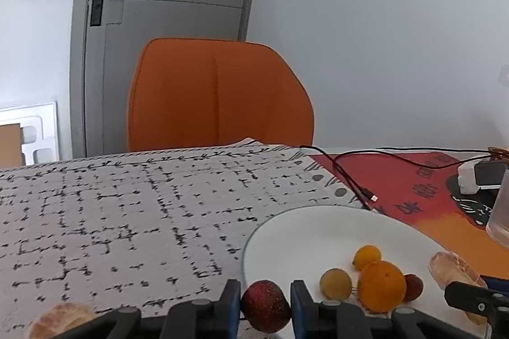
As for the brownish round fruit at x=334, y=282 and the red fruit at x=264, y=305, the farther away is the brownish round fruit.
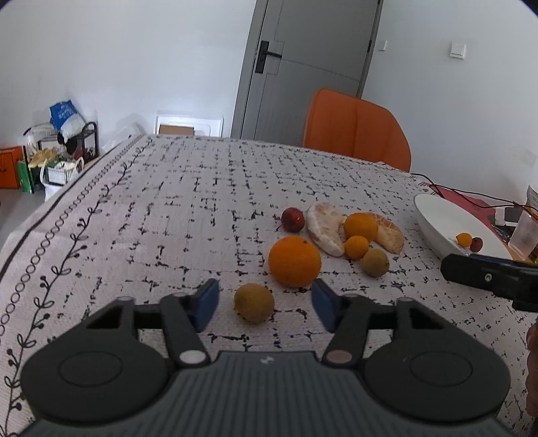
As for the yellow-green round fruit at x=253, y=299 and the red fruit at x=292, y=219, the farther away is the red fruit.
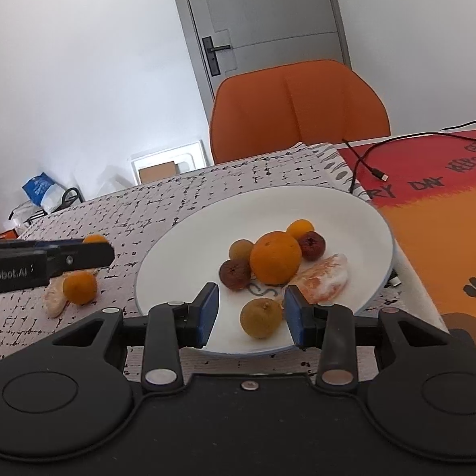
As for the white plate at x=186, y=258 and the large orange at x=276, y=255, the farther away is the white plate.
